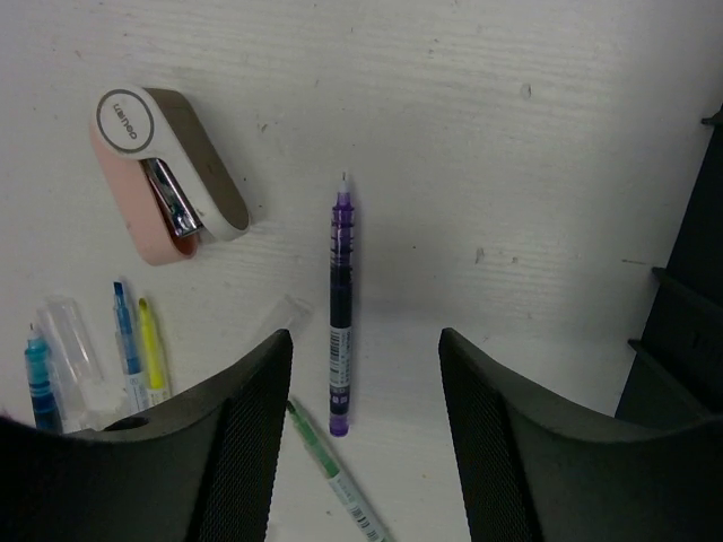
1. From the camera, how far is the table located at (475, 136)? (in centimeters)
17.1
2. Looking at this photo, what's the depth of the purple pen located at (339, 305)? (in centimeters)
18.8
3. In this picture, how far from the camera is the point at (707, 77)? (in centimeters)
15.9
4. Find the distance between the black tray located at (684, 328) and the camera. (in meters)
0.164
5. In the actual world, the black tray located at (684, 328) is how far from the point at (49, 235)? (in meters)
0.266
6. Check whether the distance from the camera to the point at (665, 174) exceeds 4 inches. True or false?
true
